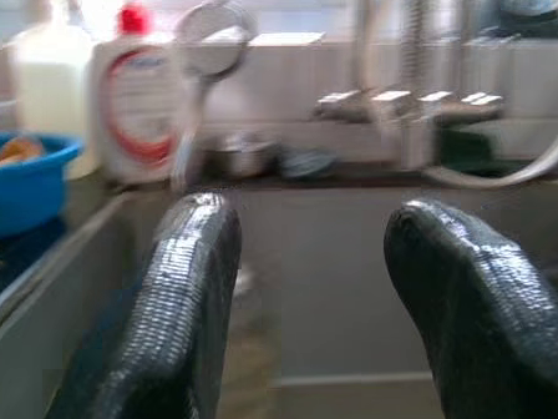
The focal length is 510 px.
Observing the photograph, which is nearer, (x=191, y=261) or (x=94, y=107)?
(x=191, y=261)

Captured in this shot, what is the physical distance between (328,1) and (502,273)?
0.561 metres

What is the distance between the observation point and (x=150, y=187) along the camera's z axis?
1.568ft

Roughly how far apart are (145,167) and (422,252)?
1.357 ft

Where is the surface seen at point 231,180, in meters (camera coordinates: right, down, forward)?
(-0.046, -0.029, 0.484)

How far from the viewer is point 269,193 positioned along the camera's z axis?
18.89 inches

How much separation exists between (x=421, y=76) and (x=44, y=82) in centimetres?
34.4

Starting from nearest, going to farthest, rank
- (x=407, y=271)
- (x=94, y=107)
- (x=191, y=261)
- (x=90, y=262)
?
(x=191, y=261) < (x=407, y=271) < (x=90, y=262) < (x=94, y=107)

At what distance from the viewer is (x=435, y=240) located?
0.080 meters

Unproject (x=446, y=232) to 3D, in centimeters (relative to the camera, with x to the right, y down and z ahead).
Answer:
(2.6, 0.4, 7.8)

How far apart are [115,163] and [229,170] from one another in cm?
10.7

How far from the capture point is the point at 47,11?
464 millimetres

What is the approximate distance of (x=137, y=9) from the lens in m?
0.454

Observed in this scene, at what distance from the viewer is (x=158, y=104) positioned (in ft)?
1.508

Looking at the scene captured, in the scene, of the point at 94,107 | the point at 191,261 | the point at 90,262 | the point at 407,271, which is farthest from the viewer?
the point at 94,107

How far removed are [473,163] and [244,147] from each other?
0.737 feet

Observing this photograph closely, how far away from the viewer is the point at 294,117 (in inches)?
20.40

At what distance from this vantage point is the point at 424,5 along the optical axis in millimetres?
311

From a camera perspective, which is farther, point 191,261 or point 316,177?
point 316,177

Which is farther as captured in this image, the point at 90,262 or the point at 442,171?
the point at 442,171

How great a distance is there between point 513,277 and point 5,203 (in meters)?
0.336

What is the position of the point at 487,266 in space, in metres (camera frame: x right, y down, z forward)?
(0.028, 0.008, 0.067)

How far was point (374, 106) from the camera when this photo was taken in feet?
1.495
